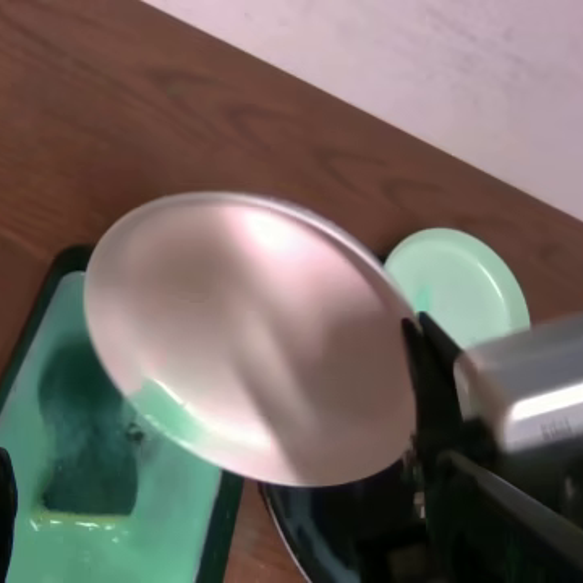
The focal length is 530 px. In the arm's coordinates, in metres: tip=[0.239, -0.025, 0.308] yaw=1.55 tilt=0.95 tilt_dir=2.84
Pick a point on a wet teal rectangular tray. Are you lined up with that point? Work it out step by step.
Wet teal rectangular tray: pixel (65, 324)
Spot straight below the gripper: (54, 521)
Offset right in the image ~ -0.011 m (as if seen from straight overhead; perspective puts the point's pixel right of the landing spot)
Offset up in the image ~ 0.142 m
Image right, in the arm's axes = (cos(yaw), sin(yaw)) = (cos(1.55), sin(1.55)) = (0.021, 1.000)
Image up, in the arm's axes = (-sin(yaw), cos(yaw)) = (-1.000, 0.021)
Move = offset right * image right + offset up * image up = -0.011 * (0.021, 1.000) + 0.142 * (-1.000, 0.021) = (-0.142, -0.008) m
Goal = tip + move = (0.239, -0.025) + (-0.142, -0.008) = (0.097, -0.033) m
Distance to move = sqrt((-0.142)**2 + (-0.008)**2) = 0.142 m
Lined up (within 0.02 m)? 0.142 >= 0.02, so no
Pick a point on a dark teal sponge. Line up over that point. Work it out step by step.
Dark teal sponge: pixel (89, 462)
Spot straight below the gripper: (54, 521)
Offset right in the image ~ 0.020 m
Offset up in the image ~ 0.040 m
Image right, in the arm's axes = (cos(yaw), sin(yaw)) = (cos(1.55), sin(1.55)) = (0.021, 1.000)
Image up, in the arm's axes = (-sin(yaw), cos(yaw)) = (-1.000, 0.021)
Move = offset right * image right + offset up * image up = 0.020 * (0.021, 1.000) + 0.040 * (-1.000, 0.021) = (-0.040, 0.021) m
Goal = tip + move = (0.239, -0.025) + (-0.040, 0.021) = (0.199, -0.004) m
Distance to move = sqrt((-0.040)**2 + 0.021**2) = 0.045 m
Already lined up (within 0.02 m)? 0.045 >= 0.02, so no
